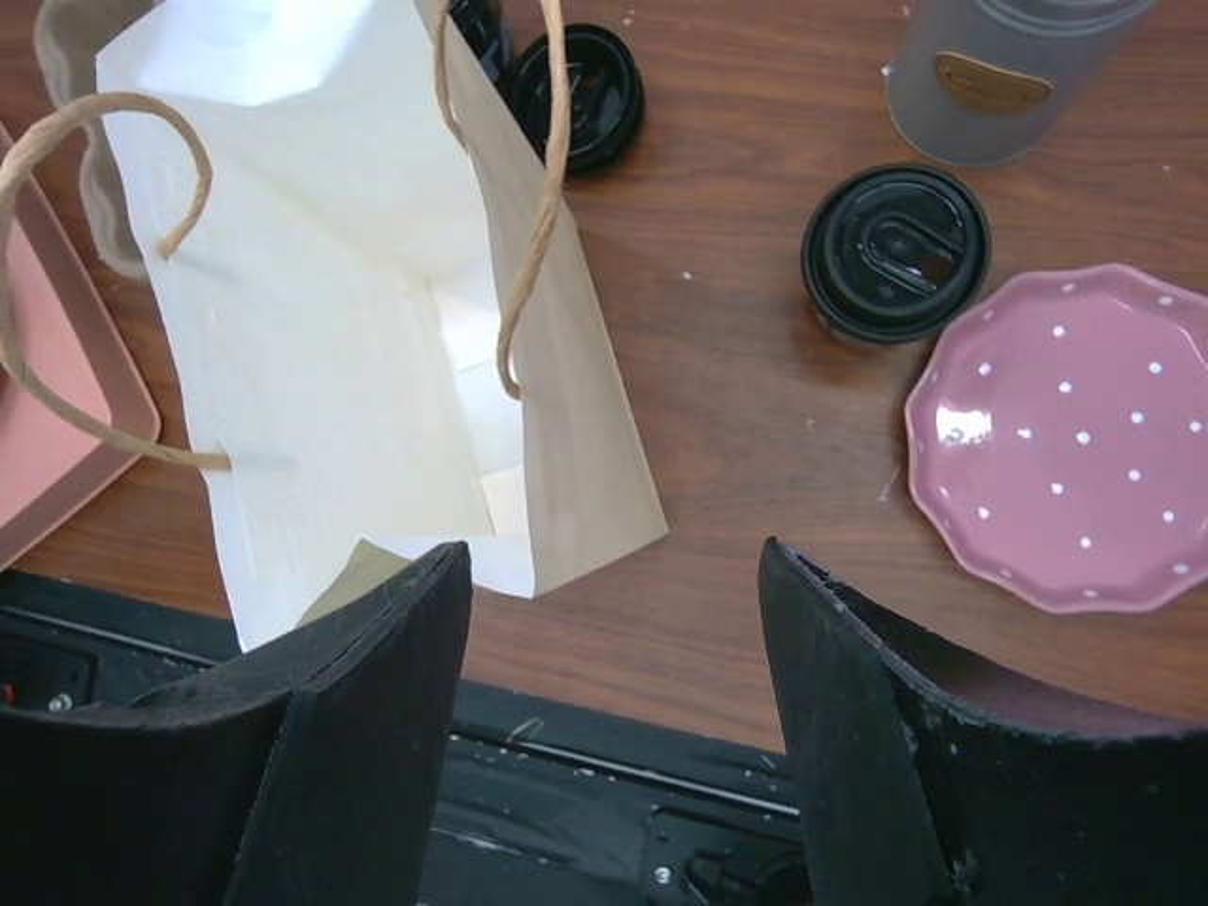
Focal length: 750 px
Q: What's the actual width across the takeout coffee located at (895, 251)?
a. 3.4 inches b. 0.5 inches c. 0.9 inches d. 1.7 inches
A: a. 3.4 inches
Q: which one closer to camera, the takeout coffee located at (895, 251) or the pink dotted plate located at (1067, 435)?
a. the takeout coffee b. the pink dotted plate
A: a. the takeout coffee
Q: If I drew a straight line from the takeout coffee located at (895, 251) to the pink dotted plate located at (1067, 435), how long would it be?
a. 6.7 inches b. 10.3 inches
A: a. 6.7 inches
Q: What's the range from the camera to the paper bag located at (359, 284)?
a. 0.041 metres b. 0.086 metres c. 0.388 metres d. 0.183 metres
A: c. 0.388 metres
